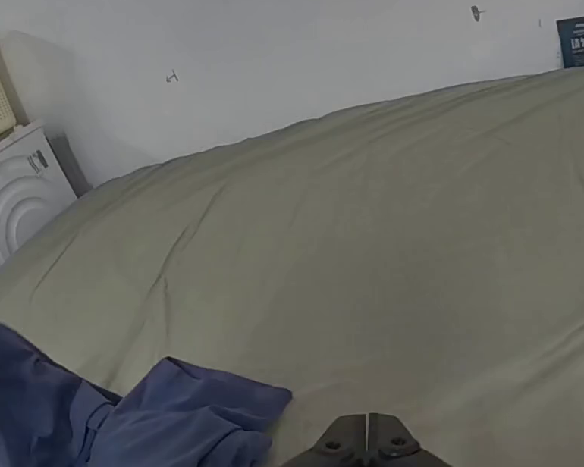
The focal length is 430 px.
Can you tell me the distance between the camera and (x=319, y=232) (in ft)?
1.962

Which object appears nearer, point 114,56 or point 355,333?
point 355,333

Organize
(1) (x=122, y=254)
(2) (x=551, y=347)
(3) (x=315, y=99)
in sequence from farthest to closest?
(3) (x=315, y=99) → (1) (x=122, y=254) → (2) (x=551, y=347)

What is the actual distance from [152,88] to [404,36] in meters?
0.870

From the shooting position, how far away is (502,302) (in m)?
0.360

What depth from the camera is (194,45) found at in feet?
4.261

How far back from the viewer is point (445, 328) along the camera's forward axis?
1.197ft

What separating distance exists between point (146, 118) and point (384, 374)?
55.64 inches

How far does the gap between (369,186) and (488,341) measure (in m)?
0.373

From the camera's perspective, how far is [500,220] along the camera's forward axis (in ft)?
1.514

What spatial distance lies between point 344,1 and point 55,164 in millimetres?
1232

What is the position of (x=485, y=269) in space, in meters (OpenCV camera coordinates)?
(0.195, 0.037, 0.407)

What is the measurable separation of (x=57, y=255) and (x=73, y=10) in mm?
954

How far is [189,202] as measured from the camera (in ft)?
3.074

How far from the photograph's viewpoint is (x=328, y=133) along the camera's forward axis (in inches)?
39.46

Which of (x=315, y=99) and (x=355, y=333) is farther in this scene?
(x=315, y=99)

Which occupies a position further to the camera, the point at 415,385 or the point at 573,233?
the point at 573,233

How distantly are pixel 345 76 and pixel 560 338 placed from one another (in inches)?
42.12

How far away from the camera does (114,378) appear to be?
1.603 feet

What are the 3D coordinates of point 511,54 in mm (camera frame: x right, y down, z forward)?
(593, -507, 1023)

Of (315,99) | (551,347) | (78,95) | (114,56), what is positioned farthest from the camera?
(78,95)

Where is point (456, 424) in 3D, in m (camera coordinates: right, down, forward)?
(0.117, 0.142, 0.279)

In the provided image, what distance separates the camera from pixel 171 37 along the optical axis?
130.5 cm
